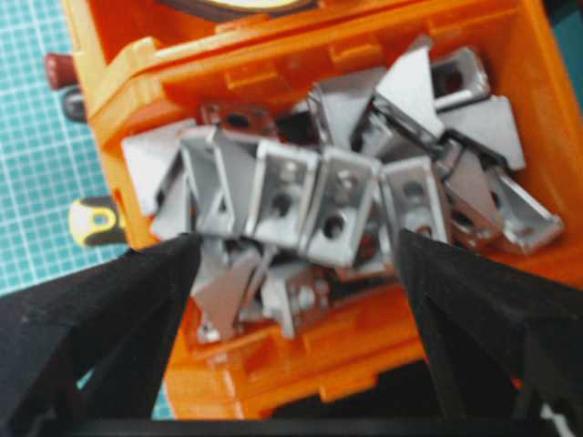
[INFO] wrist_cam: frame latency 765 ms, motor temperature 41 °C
Now find how far the spot at pixel x=427, y=356 is from the container rack seen at x=138, y=82. Answer in millimeters. 129 mm
Depth to the corner brachets seen at x=319, y=201, please. Answer in millimeters. 205 mm
Are the camera and the spot at pixel x=427, y=356 separated by more than 300 mm? no
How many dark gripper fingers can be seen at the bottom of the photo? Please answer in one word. Two
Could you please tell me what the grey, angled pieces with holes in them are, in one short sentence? They are metal corner brackets.
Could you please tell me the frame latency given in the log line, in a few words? 765 ms
Estimate how far from the lens the container rack seen at x=138, y=82 is. Answer in millimeters. 197 mm
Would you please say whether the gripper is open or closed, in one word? Open
